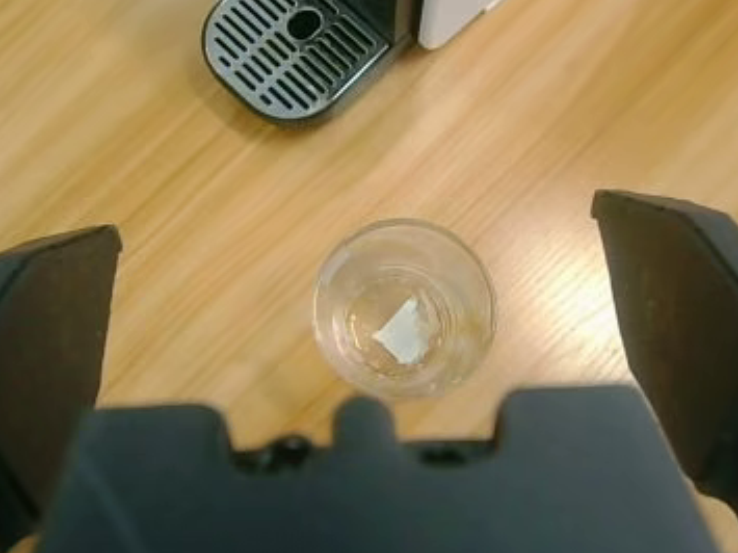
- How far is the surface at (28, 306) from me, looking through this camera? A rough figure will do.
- Roughly 3in from the viewpoint.
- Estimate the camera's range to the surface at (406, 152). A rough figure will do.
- The depth is 13in.
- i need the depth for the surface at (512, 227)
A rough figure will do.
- 13in.
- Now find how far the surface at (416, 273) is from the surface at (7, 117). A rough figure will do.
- roughly 10in
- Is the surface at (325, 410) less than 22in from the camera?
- Yes.
